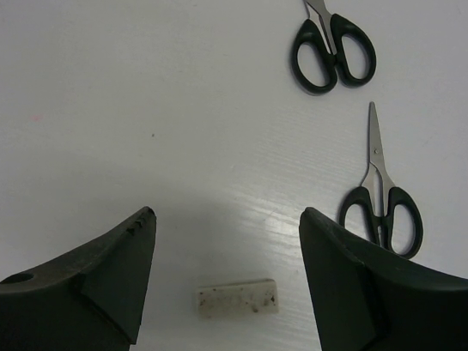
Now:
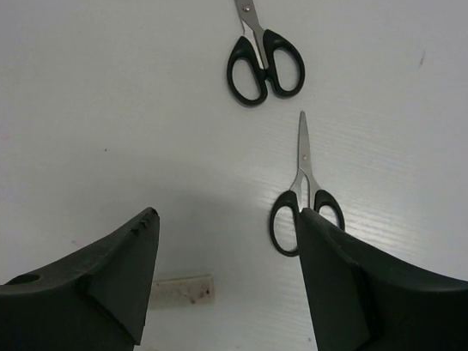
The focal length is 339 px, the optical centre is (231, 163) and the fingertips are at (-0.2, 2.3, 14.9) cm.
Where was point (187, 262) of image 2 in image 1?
[246, 265]
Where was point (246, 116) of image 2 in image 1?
[313, 104]
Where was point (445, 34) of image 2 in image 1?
out of view
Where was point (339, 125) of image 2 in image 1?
[412, 118]
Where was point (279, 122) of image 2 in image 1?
[348, 112]
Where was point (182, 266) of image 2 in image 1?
[240, 269]
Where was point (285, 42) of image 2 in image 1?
[355, 28]
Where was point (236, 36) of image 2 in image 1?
[301, 19]
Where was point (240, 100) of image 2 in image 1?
[306, 87]
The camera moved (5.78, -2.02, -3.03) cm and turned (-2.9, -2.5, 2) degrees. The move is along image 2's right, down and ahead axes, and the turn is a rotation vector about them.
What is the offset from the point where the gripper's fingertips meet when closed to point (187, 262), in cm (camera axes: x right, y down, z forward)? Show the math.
Match in image 1: (246, 265)
Lens distortion: small
With the camera's turn undone = (246, 265) rotated by (2.9, 2.5, -2) degrees = (264, 246)
Disparity in x = 264 - 187 = 77 px
Pixels from centre = 264 - 231 = 33 px
Depth = (focal length * move right - pixels from centre * move ahead) / disparity = (339 * 5.78 - 33 * (-3.03)) / 77 = (1959.42 - (-99.99)) / 77 = 2059.41 / 77 = 26.7 cm
Right of the camera = (x - centre x) * depth / focal length = (187 - 231) * 26.7 / 339 = -3.5 cm
Down from the camera = (y - centre y) * depth / focal length = (262 - 163) * 26.7 / 339 = 7.8 cm
Offset = (right, down, depth) - fingertips = (-3.5, 7.8, 26.7) - (-0.2, 2.3, 14.9) = (-3.3, 5.5, 11.8) cm
Between the fingers? no
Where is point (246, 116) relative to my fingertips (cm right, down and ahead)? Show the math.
Match in image 1: (313, 104)
Lens distortion: small
With the camera's turn undone = (313, 104) rotated by (2.9, 2.5, -2) degrees = (327, 82)
Disparity in x = 327 - 246 = 81 px
Pixels from centre = 327 - 231 = 96 px
Depth = (focal length * move right - pixels from centre * move ahead) / disparity = (339 * 5.78 - 96 * (-3.03)) / 81 = (1959.42 - (-290.88)) / 81 = 2250.3 / 81 = 27.8 cm
Right of the camera = (x - centre x) * depth / focal length = (246 - 231) * 27.8 / 339 = 1.2 cm
Down from the camera = (y - centre y) * depth / focal length = (116 - 163) * 27.8 / 339 = -3.9 cm
Offset = (right, down, depth) - fingertips = (1.2, -3.9, 27.8) - (-0.2, 2.3, 14.9) = (1.4, -6.2, 12.9) cm
Between the fingers? no
